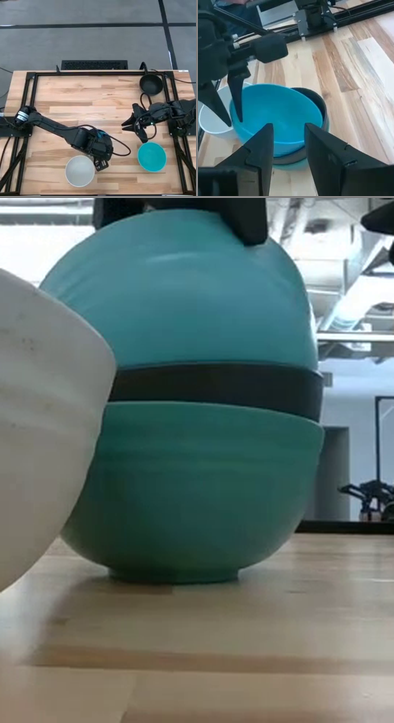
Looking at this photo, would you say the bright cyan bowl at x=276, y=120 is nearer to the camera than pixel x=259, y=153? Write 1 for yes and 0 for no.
0

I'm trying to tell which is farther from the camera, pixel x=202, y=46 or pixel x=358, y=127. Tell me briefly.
Looks like pixel x=358, y=127.

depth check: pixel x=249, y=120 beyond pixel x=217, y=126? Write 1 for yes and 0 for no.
0

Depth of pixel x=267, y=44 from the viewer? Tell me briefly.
The depth is 200 mm.

